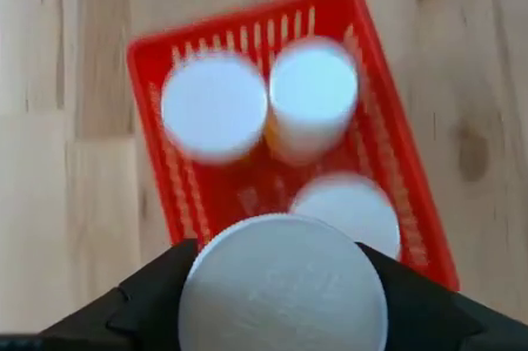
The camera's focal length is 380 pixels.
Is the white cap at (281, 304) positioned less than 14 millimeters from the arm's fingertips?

nope

